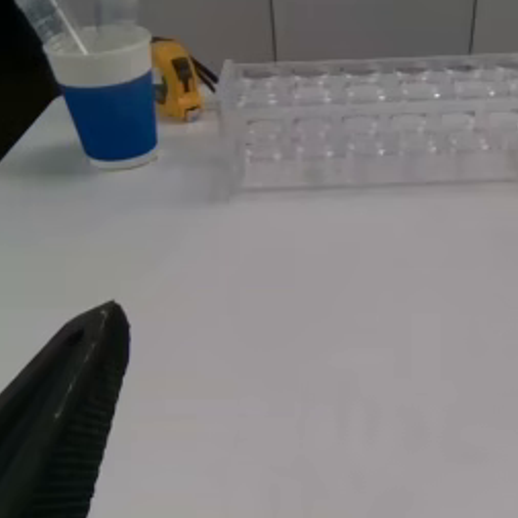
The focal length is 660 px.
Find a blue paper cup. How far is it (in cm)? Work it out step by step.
Position in the image: (103, 76)
Endpoints: (70, 112), (149, 85)
Span in pixels = sqrt((149 - 70)^2 + (112 - 85)^2) = 83 px
Real span: about 6.3 cm
Depth = focal length * real span / span in pixels = 660 * 6.3 / 83 = 50.1 cm
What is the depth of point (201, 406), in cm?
31.9
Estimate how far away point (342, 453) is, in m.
0.293
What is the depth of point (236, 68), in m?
0.490
